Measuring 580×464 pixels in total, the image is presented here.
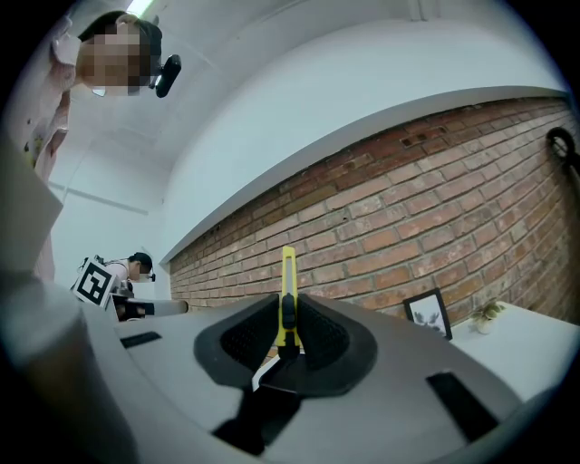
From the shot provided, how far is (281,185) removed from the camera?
62.2 cm

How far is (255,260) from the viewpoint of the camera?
2.025 ft

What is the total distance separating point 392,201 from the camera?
1.223ft

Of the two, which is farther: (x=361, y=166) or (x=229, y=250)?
(x=229, y=250)

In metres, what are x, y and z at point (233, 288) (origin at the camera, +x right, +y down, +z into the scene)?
(-0.302, 0.311, 0.658)

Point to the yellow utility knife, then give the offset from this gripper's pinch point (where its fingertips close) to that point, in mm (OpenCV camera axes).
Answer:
[288,293], offset (5, 0, 2)

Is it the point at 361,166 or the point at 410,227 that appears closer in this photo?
the point at 410,227

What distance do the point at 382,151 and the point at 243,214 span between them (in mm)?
710

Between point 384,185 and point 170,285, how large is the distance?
2.09m

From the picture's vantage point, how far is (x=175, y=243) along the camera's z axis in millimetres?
904

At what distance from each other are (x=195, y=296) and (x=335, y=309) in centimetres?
120.1

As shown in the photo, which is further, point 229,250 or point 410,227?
point 229,250

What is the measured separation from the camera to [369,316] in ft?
0.21

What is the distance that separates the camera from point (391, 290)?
32.8cm

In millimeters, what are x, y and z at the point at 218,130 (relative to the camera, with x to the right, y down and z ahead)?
(-592, -817, 906)

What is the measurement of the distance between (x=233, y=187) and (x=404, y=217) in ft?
2.19

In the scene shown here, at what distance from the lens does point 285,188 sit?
605 mm

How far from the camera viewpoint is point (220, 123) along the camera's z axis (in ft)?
3.11
